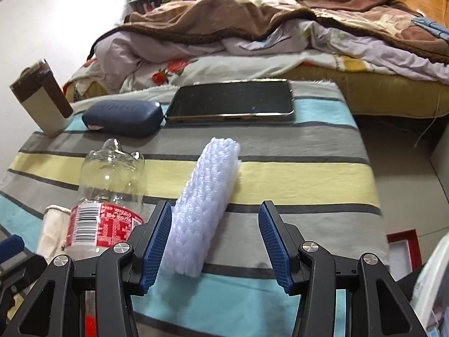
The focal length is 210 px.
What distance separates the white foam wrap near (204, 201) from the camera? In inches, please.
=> 5.5 inches
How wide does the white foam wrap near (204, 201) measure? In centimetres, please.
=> 3.4 centimetres
